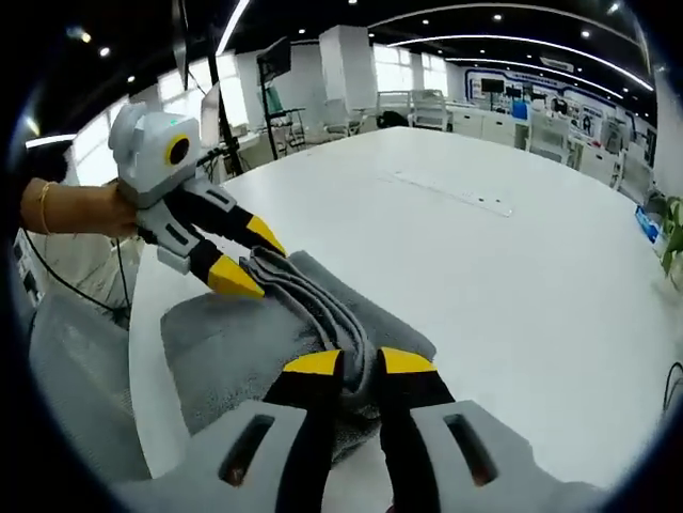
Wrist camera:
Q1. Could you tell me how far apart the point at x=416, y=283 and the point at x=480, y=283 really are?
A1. 7.0 centimetres

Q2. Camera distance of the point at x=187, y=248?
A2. 14.6 centimetres

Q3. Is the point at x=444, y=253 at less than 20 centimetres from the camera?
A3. No

